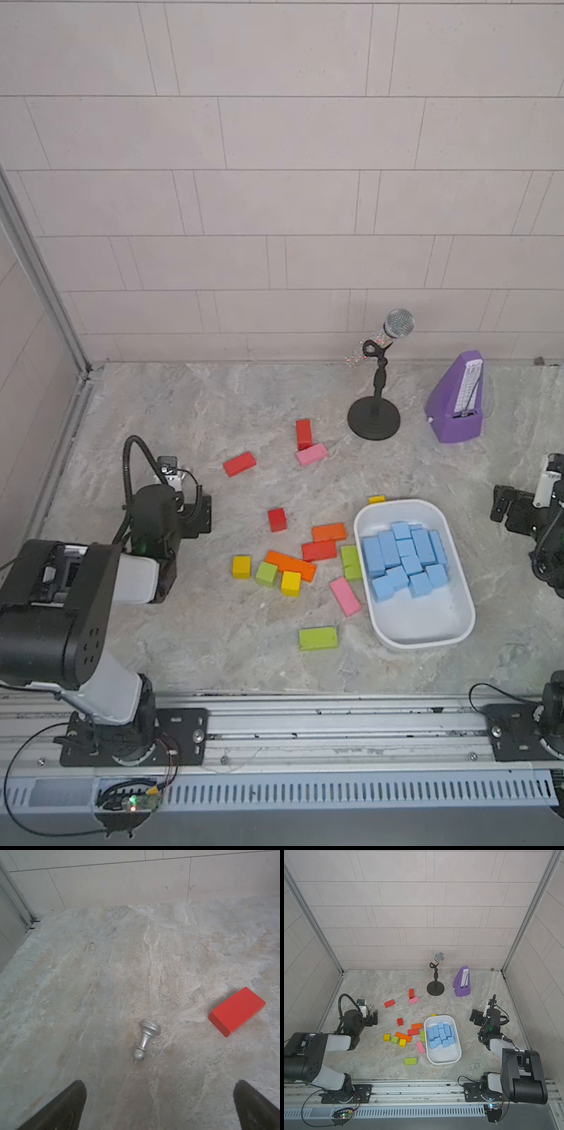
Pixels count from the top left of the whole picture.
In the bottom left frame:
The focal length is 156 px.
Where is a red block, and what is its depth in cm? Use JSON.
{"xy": [237, 1011], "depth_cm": 17.0}
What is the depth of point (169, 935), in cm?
27.9
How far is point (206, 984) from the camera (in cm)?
21.0
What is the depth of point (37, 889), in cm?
35.1
